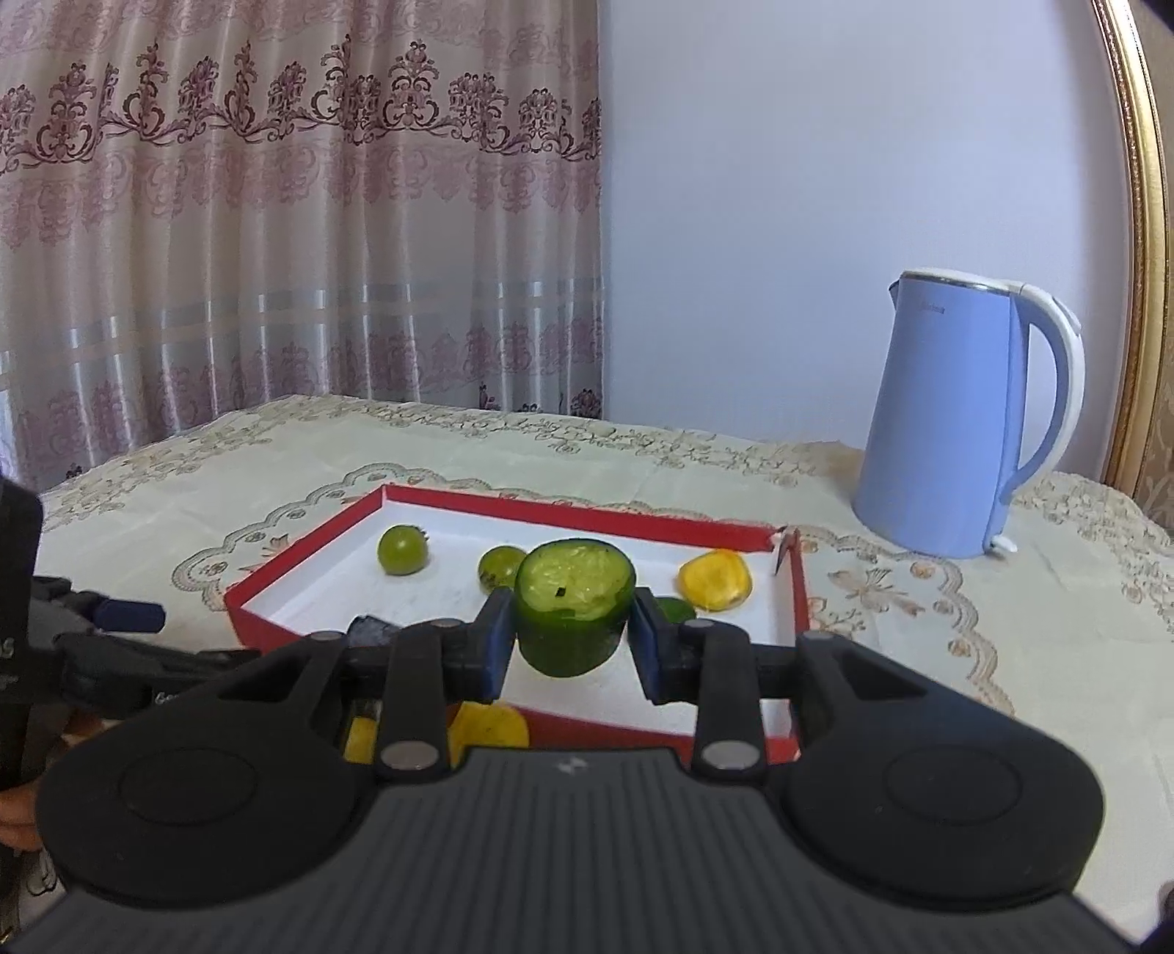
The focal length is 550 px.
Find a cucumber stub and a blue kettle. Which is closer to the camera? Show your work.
Cucumber stub: pixel (572, 588), depth ≈ 13.0 cm
Blue kettle: pixel (939, 472), depth ≈ 36.9 cm
Depths: 13.0 < 36.9
Closer: cucumber stub
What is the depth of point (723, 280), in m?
1.207
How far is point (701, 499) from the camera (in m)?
0.491
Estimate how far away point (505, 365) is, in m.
1.335
